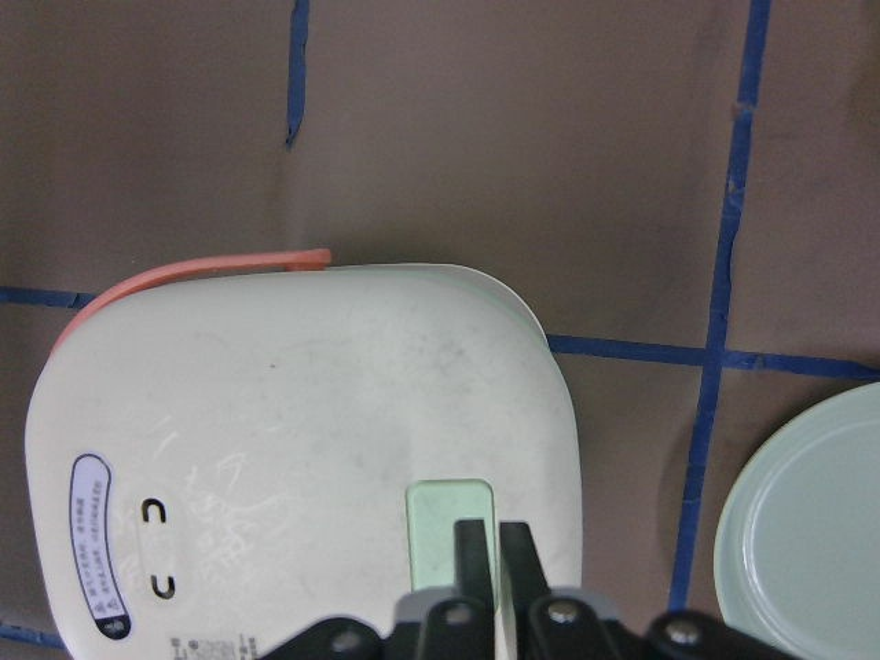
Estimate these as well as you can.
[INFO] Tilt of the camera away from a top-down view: 12 deg
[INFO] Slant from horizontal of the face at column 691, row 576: 0 deg
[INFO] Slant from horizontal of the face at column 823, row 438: 14 deg
